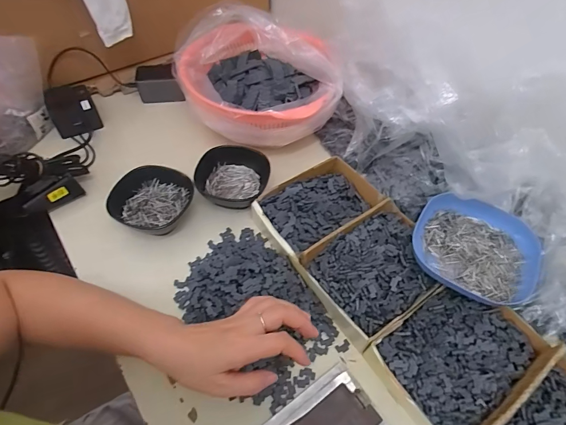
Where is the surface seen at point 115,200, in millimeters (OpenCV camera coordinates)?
(-235, -17, 493)

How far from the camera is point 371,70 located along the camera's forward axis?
1.675 ft

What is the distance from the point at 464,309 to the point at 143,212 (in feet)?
1.42

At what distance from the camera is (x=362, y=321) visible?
16.04 inches

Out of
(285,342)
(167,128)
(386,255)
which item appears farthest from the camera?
(167,128)

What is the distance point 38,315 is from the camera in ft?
1.11

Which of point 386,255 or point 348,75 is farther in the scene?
point 348,75

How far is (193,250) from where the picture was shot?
0.49 metres

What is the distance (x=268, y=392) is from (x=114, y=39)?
1.933 ft

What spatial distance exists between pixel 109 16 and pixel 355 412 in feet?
2.16

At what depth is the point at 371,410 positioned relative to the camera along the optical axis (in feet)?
1.18

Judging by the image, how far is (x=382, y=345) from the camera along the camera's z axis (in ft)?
1.26

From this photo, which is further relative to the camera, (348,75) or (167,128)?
(167,128)

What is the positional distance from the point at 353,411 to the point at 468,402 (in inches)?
4.56

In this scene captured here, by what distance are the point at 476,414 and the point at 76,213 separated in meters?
0.56

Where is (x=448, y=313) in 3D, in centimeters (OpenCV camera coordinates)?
(19.7, 11.9, 41.9)

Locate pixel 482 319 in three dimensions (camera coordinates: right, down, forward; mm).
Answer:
(236, 126, 416)

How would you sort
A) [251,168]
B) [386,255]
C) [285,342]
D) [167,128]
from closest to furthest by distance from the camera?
[285,342], [386,255], [251,168], [167,128]

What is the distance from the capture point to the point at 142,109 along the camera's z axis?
26.35 inches

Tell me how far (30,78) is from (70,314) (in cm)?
40.9

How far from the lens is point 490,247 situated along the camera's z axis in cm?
44.1

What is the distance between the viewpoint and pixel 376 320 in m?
0.41
